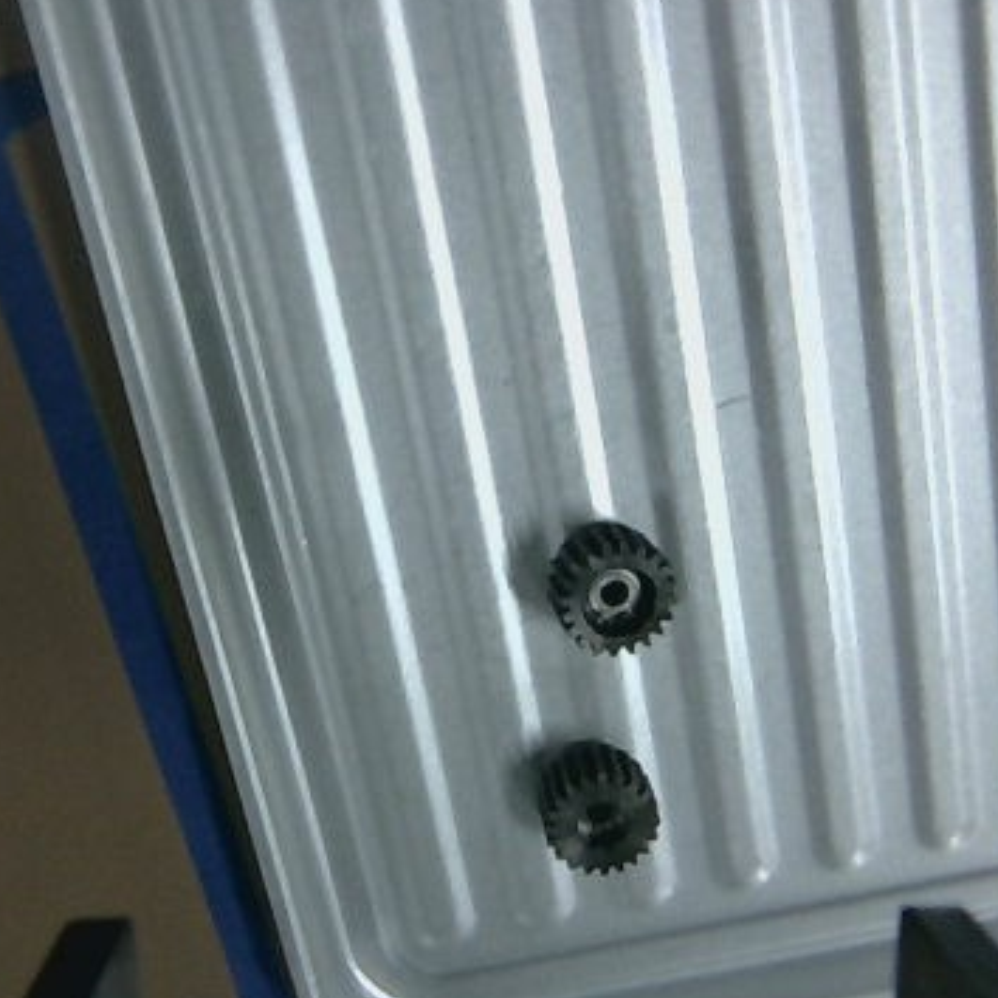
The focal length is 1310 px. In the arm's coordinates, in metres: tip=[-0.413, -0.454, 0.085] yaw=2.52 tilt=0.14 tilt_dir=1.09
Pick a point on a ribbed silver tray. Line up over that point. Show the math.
Ribbed silver tray: at (728, 179)
Where the gripper would land: (466, 672)
Offset right in the image ≈ 0.045 m
Offset up in the image ≈ 0.089 m
Image right, in the arm's axes = (cos(yaw), sin(yaw)) = (cos(2.52), sin(2.52)) = (-0.813, 0.582)
Image up, in the arm's axes = (-sin(yaw), cos(yaw)) = (-0.582, -0.813)
Move = offset right × image right + offset up × image up = 0.045 × (-0.813, 0.582) + 0.089 × (-0.582, -0.813) = (-0.088, -0.046) m
New position = tip + move = (-0.413, -0.454) + (-0.088, -0.046) = (-0.501, -0.500) m
Distance to move = √((-0.088)² + (-0.046)²) = 0.099 m
Already lined up (within 0.02 m)? 0.099 ≥ 0.02, so no
